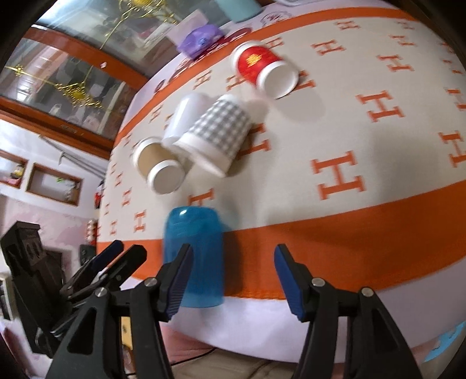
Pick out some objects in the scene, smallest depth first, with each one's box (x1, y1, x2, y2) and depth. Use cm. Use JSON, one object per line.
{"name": "red paper cup", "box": [231, 41, 299, 99], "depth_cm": 16.7}
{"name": "blue plastic cup", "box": [164, 206, 224, 308], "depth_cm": 16.7}
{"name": "white cup", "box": [230, 41, 299, 99], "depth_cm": 17.3}
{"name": "gray checkered paper cup", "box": [174, 94, 251, 177], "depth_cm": 17.4}
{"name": "white cup", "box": [162, 92, 213, 153], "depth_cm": 23.0}
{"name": "white cup", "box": [132, 137, 186, 194], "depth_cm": 23.6}

